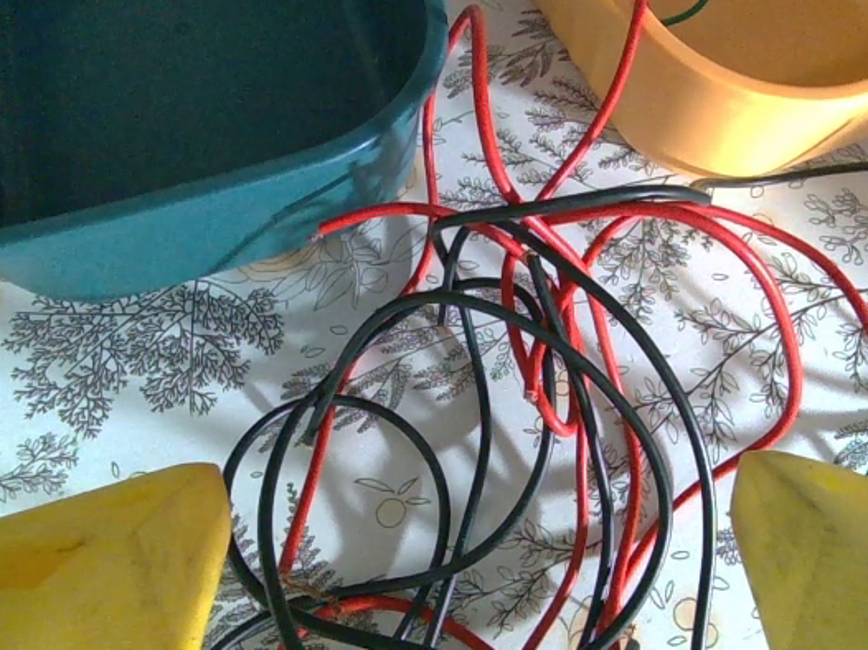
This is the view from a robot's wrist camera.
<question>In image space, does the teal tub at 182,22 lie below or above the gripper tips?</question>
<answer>above</answer>
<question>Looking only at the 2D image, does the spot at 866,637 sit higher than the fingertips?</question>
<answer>no</answer>
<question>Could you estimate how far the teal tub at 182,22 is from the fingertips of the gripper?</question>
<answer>235 millimeters</answer>
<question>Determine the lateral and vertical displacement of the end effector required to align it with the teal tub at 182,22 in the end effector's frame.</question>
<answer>left: 116 millimeters, up: 44 millimeters</answer>
